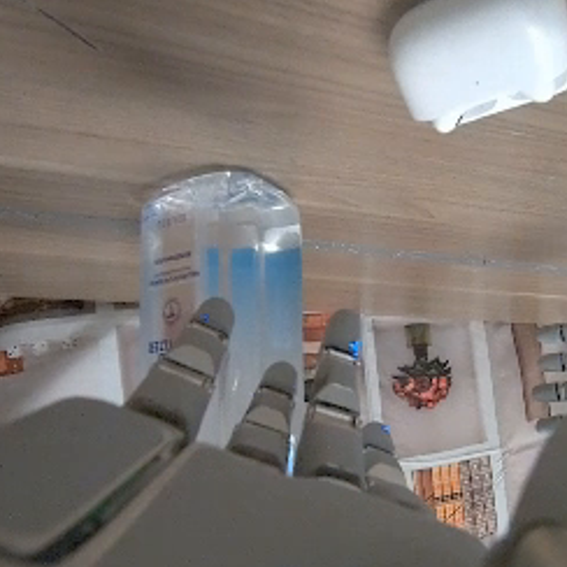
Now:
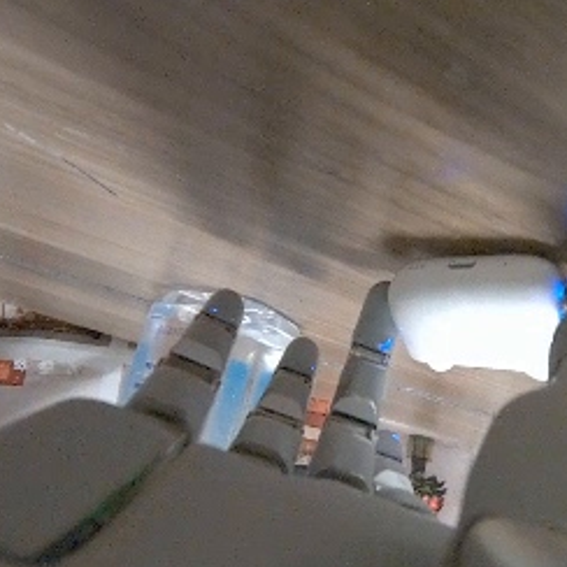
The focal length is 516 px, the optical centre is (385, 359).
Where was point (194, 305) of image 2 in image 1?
[183, 197]
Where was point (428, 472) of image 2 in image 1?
[431, 356]
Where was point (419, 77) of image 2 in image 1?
out of view
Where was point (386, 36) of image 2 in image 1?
out of view
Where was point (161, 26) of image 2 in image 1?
out of view
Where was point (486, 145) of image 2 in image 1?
out of view
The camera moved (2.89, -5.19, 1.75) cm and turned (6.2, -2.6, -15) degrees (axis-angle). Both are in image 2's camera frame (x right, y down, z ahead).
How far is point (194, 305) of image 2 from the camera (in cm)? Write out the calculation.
Same point in image 1: (183, 197)
Lens distortion: small, but non-square pixels can throw off triangulation
Depth by eye ≈ 28.8 cm
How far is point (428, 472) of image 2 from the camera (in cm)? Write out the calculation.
Same point in image 1: (431, 356)
Lens distortion: small, but non-square pixels can throw off triangulation
Depth by eye ≈ 73.0 cm
